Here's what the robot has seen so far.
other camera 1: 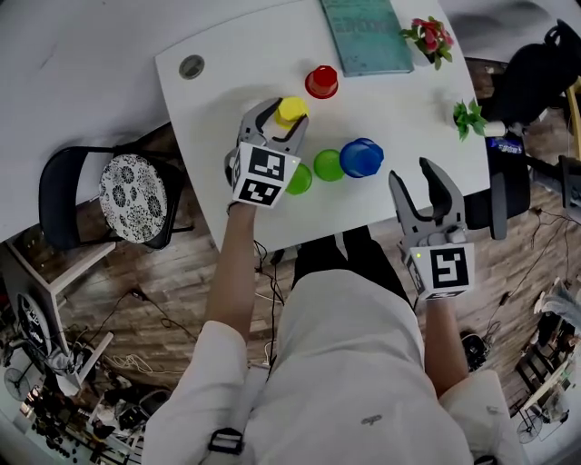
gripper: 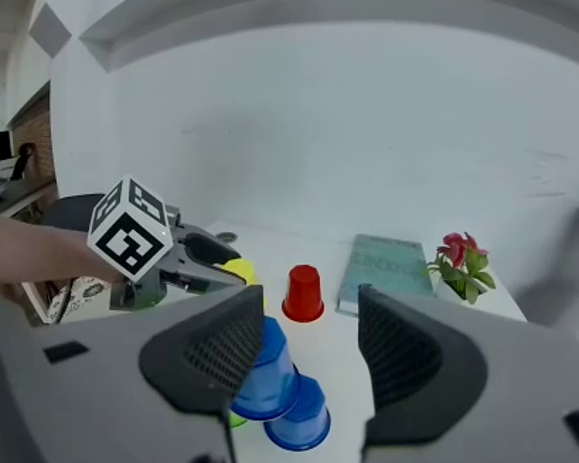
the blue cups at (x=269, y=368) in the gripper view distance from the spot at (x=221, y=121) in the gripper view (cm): 61.1
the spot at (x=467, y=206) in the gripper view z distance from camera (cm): 42.2
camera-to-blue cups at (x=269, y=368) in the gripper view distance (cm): 14.4
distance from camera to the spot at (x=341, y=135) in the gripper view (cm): 46.1
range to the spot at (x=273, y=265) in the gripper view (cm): 49.8
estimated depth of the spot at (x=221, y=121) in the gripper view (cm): 55.7
